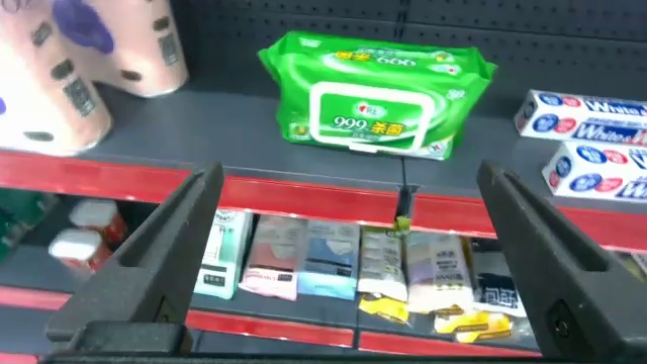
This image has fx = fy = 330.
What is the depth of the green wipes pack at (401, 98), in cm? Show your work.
Real span ≈ 17.9 cm
Endpoints: (281, 87), (472, 105)
Apparent span = √((472 − 281)² + (105 − 87)²) = 192 px
Distance = focal length × real span / apparent span = 330 × 17.9 / 192 = 30.8 cm
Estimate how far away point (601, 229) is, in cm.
32.2
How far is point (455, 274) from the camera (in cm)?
62.3
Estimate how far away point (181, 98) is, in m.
0.426
